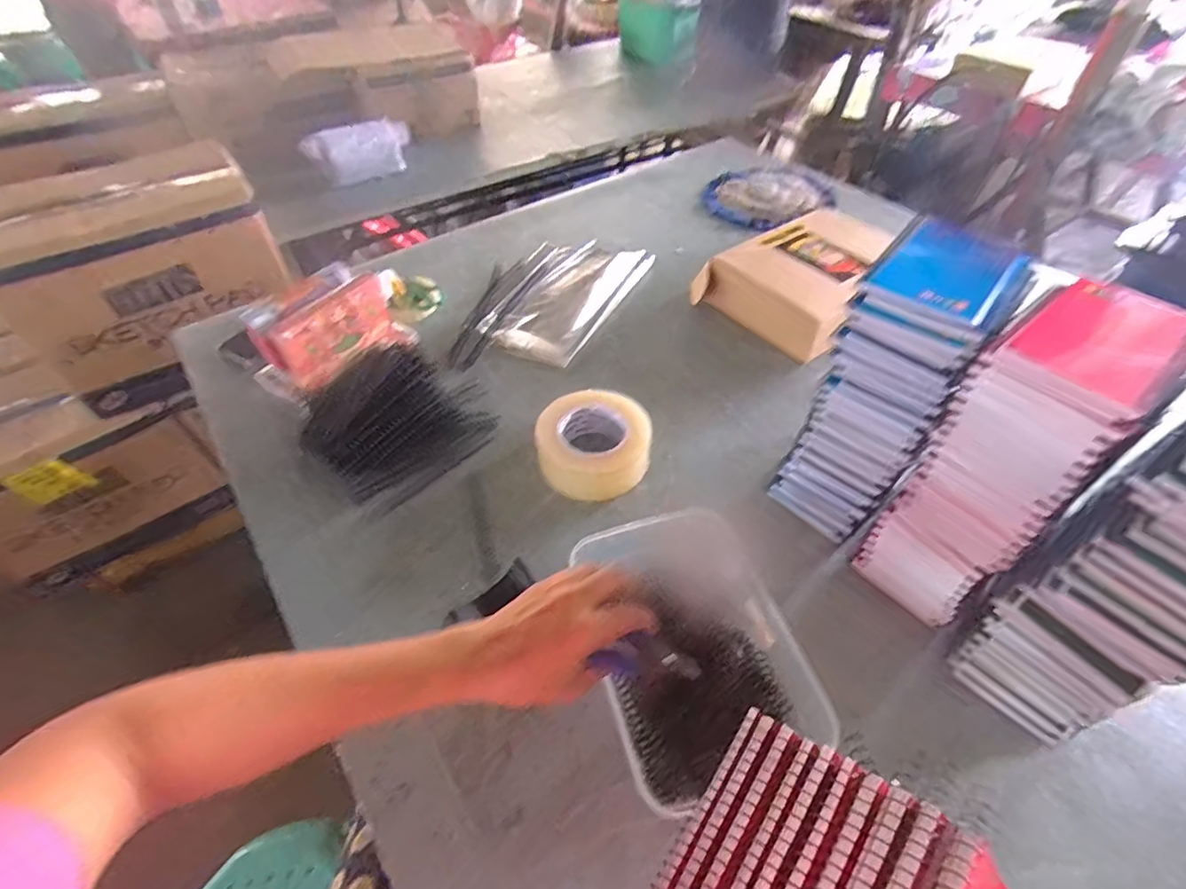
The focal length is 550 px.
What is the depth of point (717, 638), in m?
0.442
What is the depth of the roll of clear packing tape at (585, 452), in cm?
63.6
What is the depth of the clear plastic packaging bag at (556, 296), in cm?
89.4
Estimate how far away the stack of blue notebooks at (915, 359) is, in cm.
52.6
